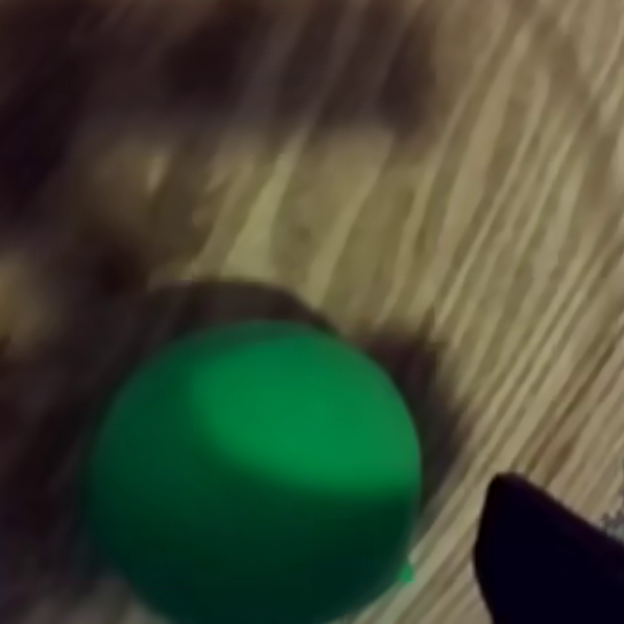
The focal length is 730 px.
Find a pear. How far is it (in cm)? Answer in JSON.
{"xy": [256, 463], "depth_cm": 13.4}
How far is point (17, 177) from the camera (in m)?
0.170
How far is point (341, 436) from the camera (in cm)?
13.7
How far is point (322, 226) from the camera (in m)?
0.173
